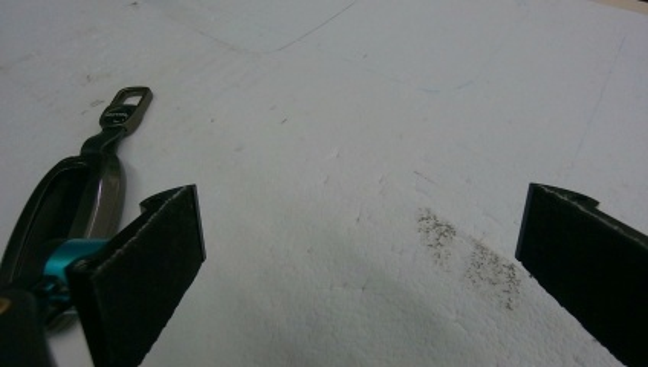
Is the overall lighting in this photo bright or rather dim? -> Rather dim
Please report the distance between the lens and the spot at [344, 115]. -> Roughly 204 millimeters
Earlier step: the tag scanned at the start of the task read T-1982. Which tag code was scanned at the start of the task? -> The tag code scanned at the start was T-1982.
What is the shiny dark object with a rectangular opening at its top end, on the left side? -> A dark metal clip or clasp
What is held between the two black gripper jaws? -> Nothing
